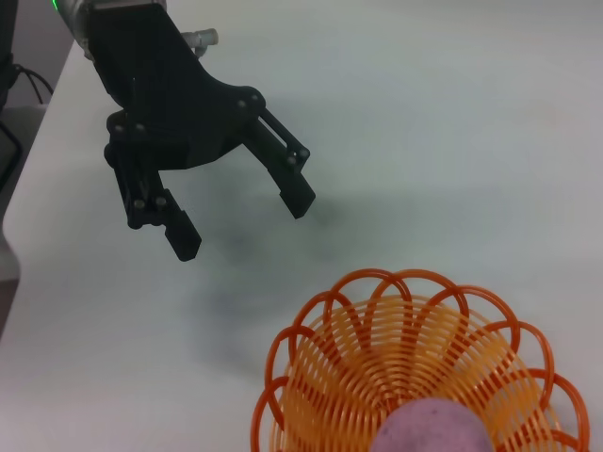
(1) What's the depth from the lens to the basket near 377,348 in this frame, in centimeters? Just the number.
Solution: 27.7
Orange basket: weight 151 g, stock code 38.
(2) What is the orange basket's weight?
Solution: The orange basket weighs 151 g.
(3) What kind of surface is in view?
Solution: A plain white tabletop
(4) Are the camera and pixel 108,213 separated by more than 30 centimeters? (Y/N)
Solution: Y
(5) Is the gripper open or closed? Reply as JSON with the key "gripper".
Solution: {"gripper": "open"}
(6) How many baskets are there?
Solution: Just one
